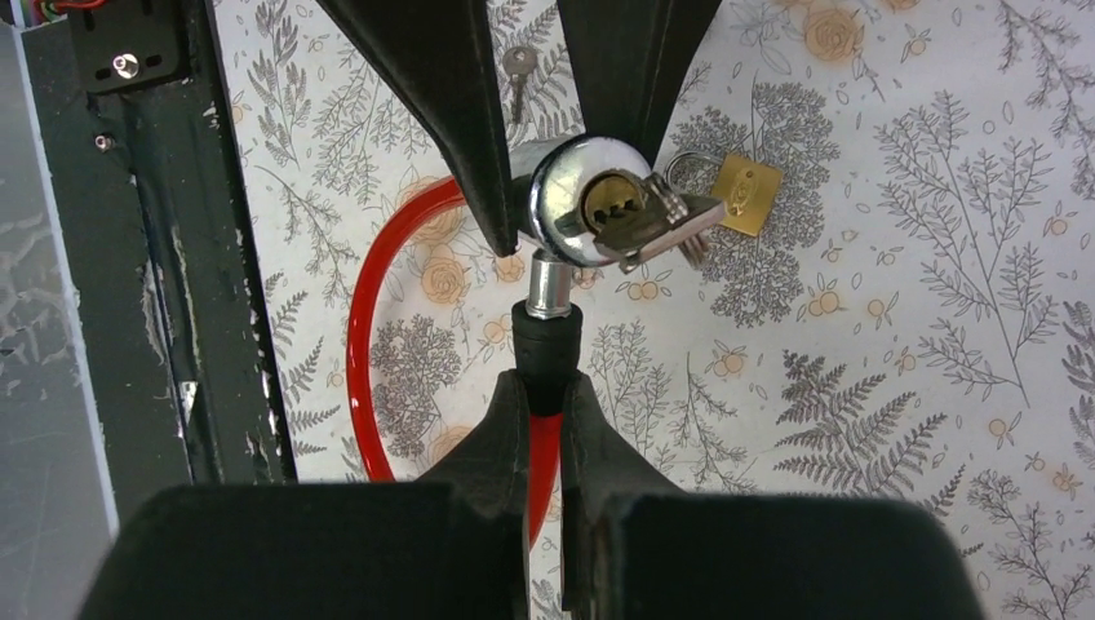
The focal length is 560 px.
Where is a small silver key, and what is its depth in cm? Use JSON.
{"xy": [518, 58], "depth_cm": 31.4}
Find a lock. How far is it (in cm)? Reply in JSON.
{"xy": [606, 216], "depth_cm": 10.0}
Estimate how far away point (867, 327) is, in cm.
29.7
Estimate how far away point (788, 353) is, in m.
0.303
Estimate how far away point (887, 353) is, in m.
0.296
